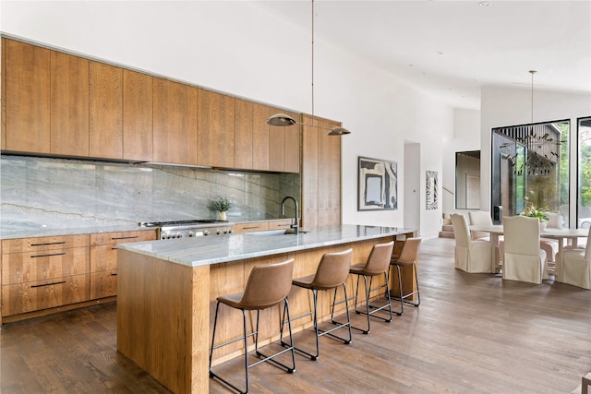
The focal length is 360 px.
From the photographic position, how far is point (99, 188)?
4.31m

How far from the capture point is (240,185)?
19.2ft

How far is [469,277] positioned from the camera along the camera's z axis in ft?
18.3

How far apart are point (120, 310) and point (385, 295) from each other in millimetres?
2958

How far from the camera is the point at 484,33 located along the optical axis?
5156mm

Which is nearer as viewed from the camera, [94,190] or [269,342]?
[269,342]

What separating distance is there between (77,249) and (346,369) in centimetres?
291

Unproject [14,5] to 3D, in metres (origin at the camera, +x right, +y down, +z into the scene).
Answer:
(-2.62, -1.79, 3.33)

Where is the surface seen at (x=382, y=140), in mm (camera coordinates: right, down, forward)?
(2048, -1322, 8375)

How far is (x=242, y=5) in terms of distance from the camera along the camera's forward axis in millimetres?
5340

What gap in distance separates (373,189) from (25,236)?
6.34 metres

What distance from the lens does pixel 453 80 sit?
7973mm

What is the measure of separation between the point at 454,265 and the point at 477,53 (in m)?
3.64

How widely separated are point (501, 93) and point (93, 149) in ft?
27.0

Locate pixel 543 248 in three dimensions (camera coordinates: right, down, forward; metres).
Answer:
(4.25, 0.89, 6.12)

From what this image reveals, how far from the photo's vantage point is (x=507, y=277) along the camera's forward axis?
5418mm

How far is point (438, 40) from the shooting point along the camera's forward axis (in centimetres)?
562

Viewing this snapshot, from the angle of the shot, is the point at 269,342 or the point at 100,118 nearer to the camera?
the point at 269,342

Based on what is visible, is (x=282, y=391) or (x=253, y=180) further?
(x=253, y=180)

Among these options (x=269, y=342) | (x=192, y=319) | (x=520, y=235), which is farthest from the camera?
(x=520, y=235)

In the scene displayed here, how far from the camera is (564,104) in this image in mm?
7262

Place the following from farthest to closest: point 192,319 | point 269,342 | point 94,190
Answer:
point 94,190, point 269,342, point 192,319

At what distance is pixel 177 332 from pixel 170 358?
0.68ft
